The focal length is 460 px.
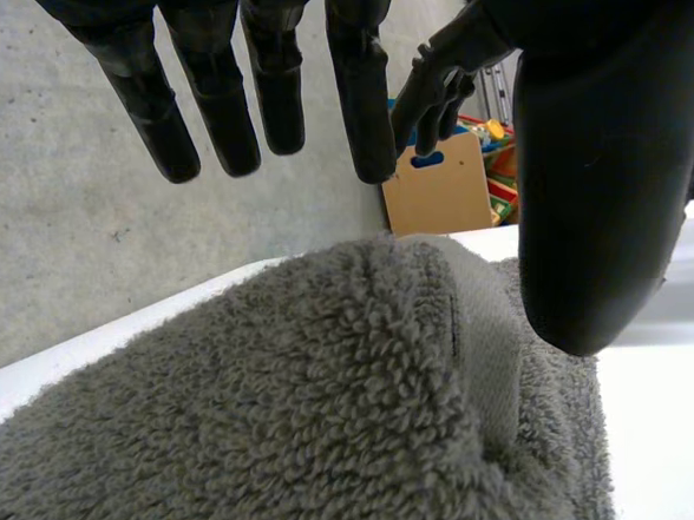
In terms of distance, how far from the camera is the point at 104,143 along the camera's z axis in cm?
62.8

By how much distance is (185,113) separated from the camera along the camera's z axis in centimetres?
75.0

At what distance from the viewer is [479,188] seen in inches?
44.52

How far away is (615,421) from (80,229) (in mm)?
613

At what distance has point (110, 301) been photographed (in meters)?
0.610

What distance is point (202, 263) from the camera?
0.748 metres

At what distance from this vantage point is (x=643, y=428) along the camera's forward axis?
15.7cm

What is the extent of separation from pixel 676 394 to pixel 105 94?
706mm

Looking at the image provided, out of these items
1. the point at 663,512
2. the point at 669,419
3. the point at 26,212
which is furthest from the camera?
the point at 26,212

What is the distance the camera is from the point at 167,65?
0.730 metres

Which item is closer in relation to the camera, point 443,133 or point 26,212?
point 443,133

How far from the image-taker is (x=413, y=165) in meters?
1.197

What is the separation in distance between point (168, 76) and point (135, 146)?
0.143 m

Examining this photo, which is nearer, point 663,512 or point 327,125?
point 663,512

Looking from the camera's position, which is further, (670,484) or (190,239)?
(190,239)

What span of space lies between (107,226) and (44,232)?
3.12 inches

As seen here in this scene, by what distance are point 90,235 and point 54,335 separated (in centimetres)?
13.1

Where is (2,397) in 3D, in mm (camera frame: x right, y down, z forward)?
(-290, 117, 394)

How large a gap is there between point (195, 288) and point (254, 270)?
96 mm

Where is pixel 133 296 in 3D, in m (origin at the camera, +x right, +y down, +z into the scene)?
(-0.292, 0.050, 0.640)

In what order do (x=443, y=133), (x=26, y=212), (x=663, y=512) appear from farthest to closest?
(x=26, y=212) → (x=443, y=133) → (x=663, y=512)

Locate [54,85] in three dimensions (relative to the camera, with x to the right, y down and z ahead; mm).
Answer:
(-362, -217, 580)

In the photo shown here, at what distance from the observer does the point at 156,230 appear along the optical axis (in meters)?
0.683
